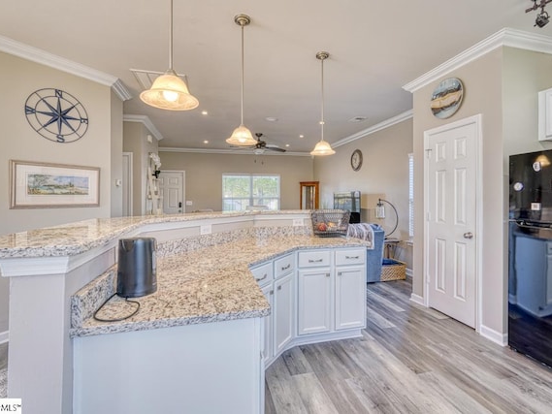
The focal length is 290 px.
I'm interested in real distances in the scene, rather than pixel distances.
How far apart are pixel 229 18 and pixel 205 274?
6.67 feet

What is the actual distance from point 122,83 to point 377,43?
2989 millimetres

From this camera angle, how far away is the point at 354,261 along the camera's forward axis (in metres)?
2.69

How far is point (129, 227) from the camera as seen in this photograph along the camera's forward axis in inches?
61.5

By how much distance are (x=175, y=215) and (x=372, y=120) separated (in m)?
4.30

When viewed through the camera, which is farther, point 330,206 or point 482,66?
point 330,206

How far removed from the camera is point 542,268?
2162 millimetres

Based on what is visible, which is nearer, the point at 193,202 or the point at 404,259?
the point at 404,259

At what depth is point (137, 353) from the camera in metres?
1.06

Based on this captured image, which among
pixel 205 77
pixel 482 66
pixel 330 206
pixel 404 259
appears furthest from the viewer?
pixel 330 206

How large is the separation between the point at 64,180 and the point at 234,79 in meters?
2.19

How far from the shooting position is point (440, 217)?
10.7ft

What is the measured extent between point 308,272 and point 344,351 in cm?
73

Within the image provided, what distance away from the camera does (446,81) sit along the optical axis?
10.2 ft

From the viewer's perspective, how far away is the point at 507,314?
2.53 m

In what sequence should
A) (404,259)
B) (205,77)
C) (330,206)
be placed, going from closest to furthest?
(205,77) → (404,259) → (330,206)

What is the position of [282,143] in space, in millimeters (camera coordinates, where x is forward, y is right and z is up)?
(7502, 183, 1644)

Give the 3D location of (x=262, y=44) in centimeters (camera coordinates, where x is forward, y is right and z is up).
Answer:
(274, -12, 152)

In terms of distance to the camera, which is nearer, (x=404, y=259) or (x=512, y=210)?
(x=512, y=210)

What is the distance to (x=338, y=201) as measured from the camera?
690 centimetres

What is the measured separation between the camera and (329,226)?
2.98 m

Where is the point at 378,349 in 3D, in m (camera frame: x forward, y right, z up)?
(2.51, 0.90, -1.24)

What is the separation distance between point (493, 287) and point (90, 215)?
424 centimetres
